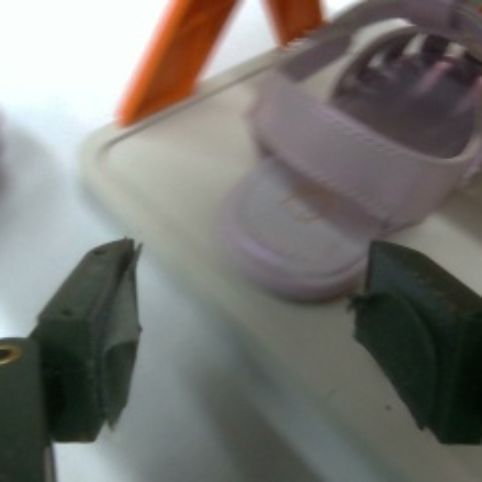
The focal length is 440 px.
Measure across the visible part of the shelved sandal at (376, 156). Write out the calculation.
Real size: about 6.1 cm
Endpoints: (284, 56), (427, 211)
Size in the image = sqrt((427 - 284)^2 + (211 - 56)^2) = 211 px
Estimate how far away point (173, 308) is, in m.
0.15
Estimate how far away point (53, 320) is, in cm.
6.7
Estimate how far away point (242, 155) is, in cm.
18.6
